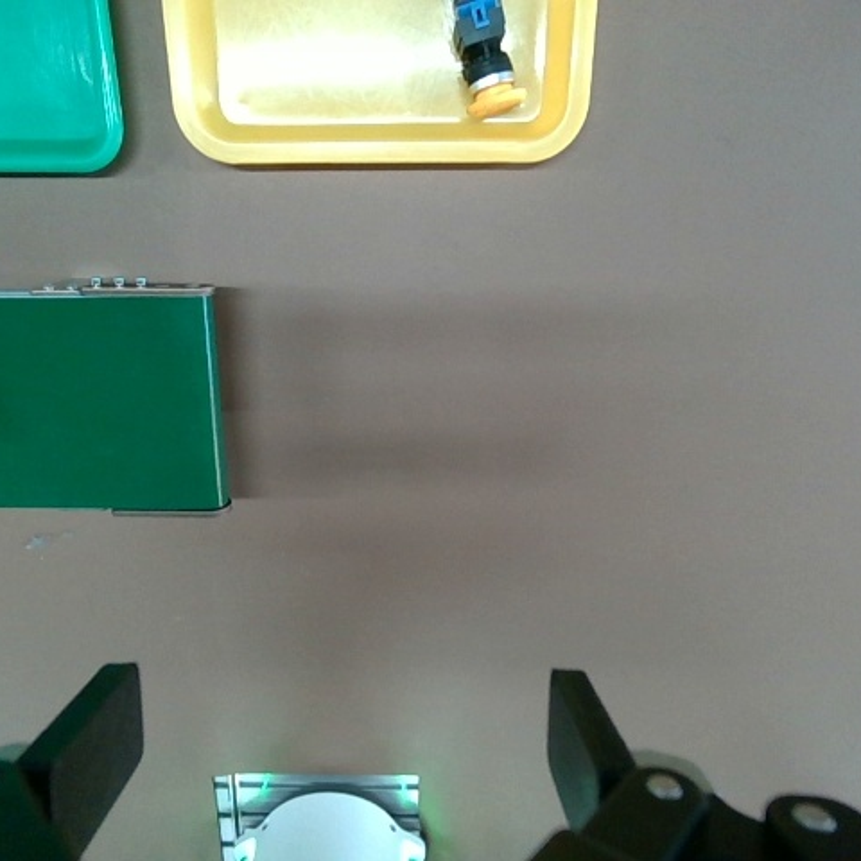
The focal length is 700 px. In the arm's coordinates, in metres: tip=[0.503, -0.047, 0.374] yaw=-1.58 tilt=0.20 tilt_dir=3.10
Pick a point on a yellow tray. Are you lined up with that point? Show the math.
Yellow tray: pixel (282, 81)
Spot straight below the gripper: (380, 356)
Offset right in the picture ≈ -0.061 m
Offset up in the picture ≈ 0.187 m
Picture right, in the arm's axes = (cos(yaw), sin(yaw)) = (cos(-1.58), sin(-1.58)) = (-0.009, -1.000)
Picture up, in the arm's axes = (-sin(yaw), cos(yaw)) = (1.000, -0.009)
Move = offset right · picture right + offset up · picture up = -0.061 · (-0.009, -1.000) + 0.187 · (1.000, -0.009) = (0.188, 0.059) m
Goal = tip + move = (0.503, -0.047) + (0.188, 0.059) = (0.691, 0.012) m
Length of the move = √(0.188² + 0.059²) = 0.197 m
Lined up (within 0.02 m)? 0.197 ≥ 0.02, so no
